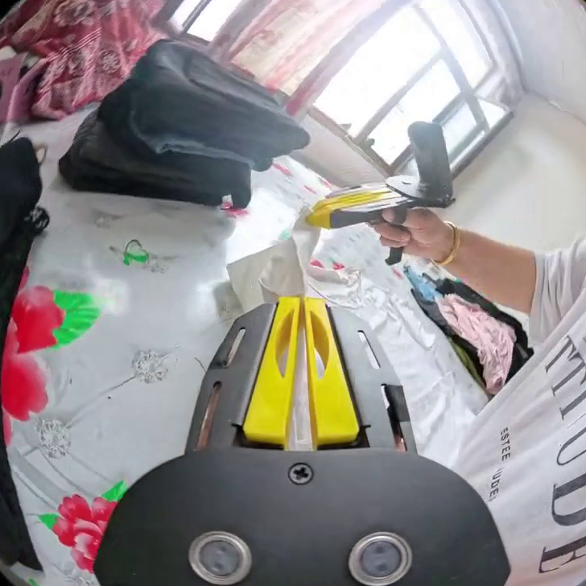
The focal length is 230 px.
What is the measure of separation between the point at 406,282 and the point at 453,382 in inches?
23.03

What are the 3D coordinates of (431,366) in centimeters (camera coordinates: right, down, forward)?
(40.0, 21.4, 56.3)

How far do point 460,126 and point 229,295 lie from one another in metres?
3.03

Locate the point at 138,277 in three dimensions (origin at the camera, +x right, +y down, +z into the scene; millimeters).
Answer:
(-209, -22, 266)

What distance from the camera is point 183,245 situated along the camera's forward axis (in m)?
0.36

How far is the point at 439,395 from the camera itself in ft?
1.59

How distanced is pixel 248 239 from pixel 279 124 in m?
0.26

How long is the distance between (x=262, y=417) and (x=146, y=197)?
479 mm

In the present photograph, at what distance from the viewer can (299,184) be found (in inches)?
43.63

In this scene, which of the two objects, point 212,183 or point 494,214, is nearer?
point 212,183

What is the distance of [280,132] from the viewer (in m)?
0.42

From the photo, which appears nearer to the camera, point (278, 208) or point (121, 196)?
point (121, 196)

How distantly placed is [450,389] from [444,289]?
813mm

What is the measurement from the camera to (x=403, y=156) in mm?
2186

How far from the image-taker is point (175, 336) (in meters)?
0.25

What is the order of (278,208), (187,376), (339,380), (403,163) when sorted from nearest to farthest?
(339,380) → (187,376) → (278,208) → (403,163)

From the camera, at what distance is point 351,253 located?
0.81 meters

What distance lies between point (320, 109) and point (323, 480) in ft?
7.99

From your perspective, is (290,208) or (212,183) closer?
(212,183)

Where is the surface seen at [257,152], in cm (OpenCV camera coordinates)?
(-8.6, -33.1, 47.6)

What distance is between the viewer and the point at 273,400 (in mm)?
70

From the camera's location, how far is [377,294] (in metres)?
0.69

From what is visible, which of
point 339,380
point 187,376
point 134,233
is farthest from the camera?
point 134,233
